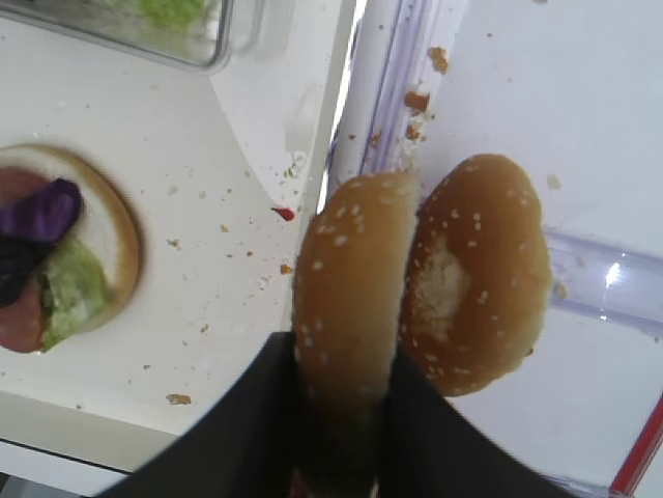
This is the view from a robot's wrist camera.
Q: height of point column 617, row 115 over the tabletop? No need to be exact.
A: 0 millimetres
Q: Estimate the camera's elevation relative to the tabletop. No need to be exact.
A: 218 millimetres
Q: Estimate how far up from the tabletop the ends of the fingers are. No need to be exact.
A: 119 millimetres
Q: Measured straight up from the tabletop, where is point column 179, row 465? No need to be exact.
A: 170 millimetres
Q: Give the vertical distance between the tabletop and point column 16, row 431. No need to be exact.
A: 19 millimetres
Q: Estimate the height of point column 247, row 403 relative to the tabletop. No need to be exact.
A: 154 millimetres
